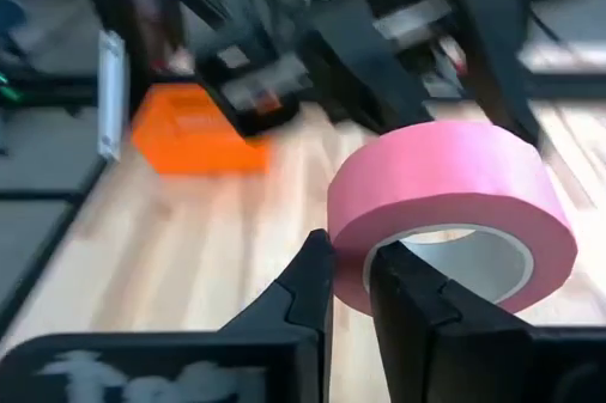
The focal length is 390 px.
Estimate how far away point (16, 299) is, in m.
0.334
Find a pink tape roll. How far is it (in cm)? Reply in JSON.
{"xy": [446, 175], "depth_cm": 8.5}
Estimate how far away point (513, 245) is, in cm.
10.4
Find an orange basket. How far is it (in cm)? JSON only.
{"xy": [187, 140], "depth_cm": 41.1}
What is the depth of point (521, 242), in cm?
9.3
